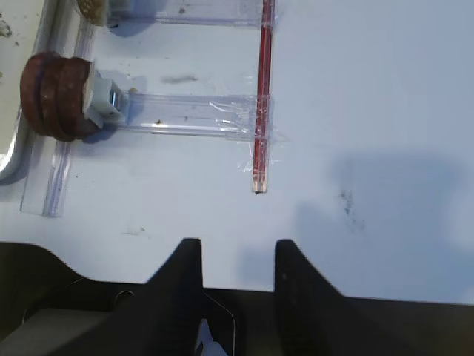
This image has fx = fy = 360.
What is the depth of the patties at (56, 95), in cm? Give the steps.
Actual size ≈ 6.6 cm
Endpoints: (54, 52), (60, 141)
Size in the image = √((60 − 54)² + (141 − 52)²) = 89 px
Depth = focal length × actual size / size in the image = 360 × 6.6 / 89 = 26.7 cm
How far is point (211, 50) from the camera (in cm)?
32.8
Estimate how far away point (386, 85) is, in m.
0.316
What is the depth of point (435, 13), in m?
0.332
